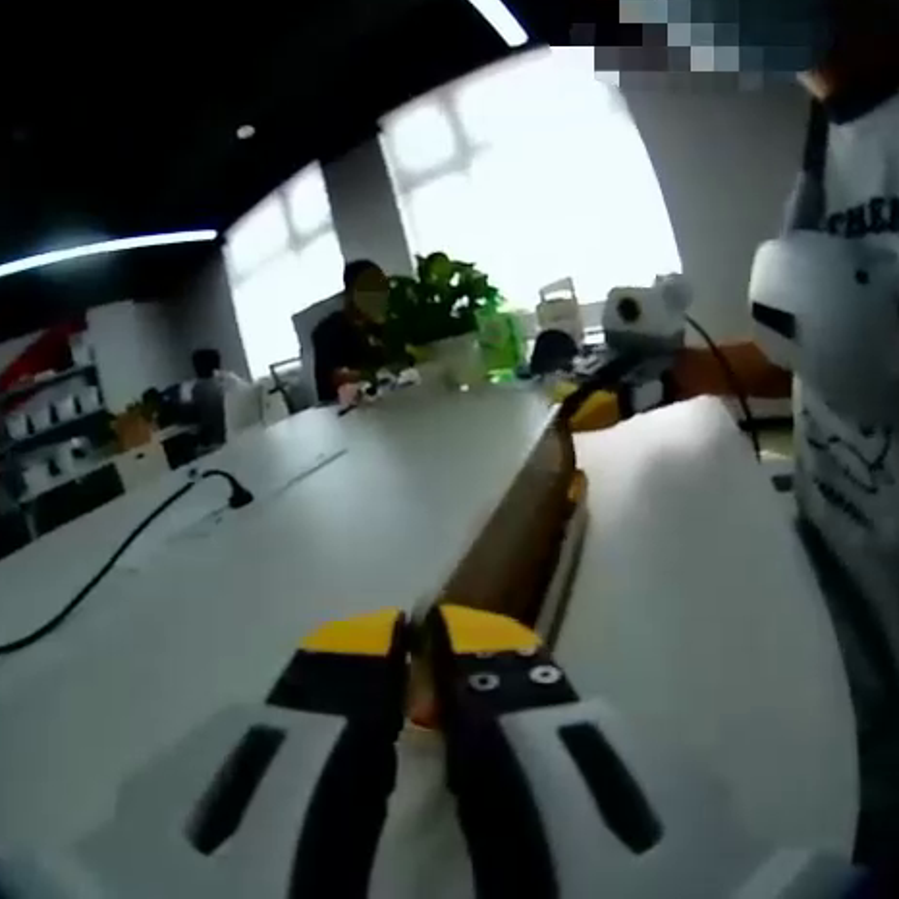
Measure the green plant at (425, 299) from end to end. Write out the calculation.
True span ≈ 27.1 cm
Endpoints: (388, 309), (489, 282)
Apparent span = √((489 - 388)² + (309 - 282)²) = 105 px
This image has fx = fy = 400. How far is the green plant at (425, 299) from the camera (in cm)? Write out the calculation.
Depth = focal length · true span / apparent span = 400 · 27.1 / 105 = 103.2 cm
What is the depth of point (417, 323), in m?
1.029
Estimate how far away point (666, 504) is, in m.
0.260
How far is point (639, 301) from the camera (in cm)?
31.2
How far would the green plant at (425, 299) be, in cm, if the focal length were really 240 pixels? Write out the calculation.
Depth = focal length · true span / apparent span = 240 · 27.1 / 105 = 61.9 cm
